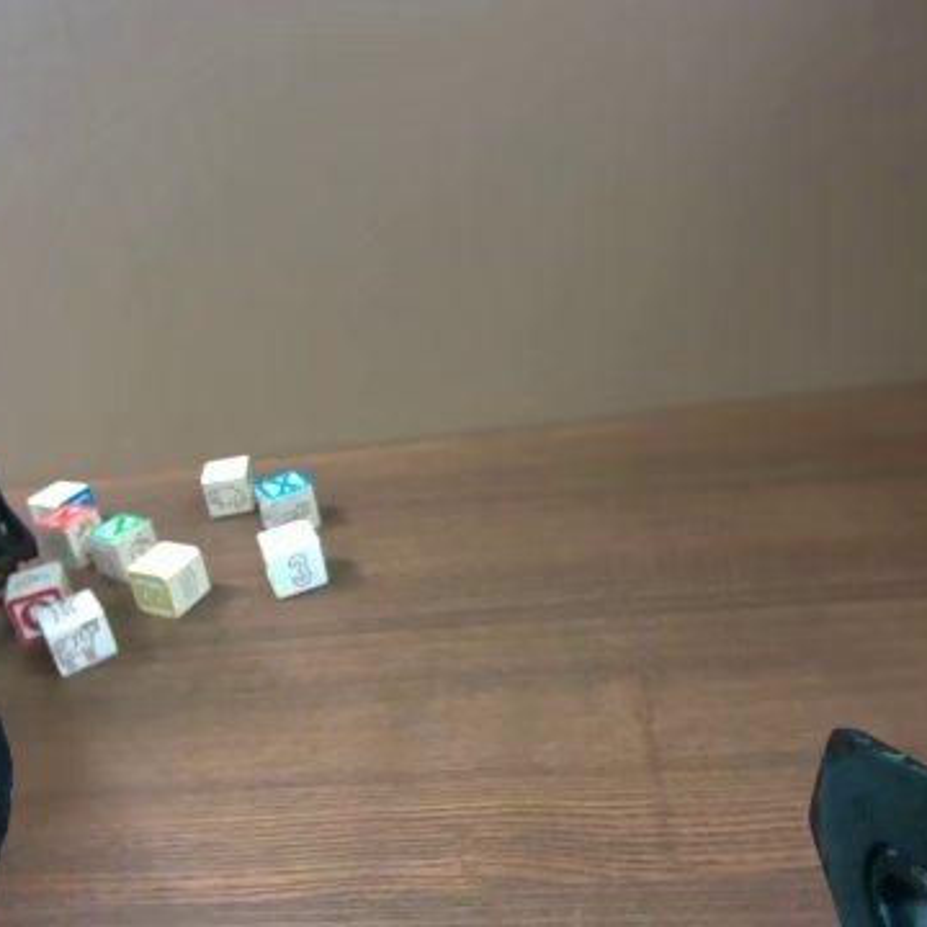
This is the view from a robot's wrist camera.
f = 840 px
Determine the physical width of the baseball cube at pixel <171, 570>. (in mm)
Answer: 42 millimeters
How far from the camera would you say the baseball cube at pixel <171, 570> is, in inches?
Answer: 18 inches
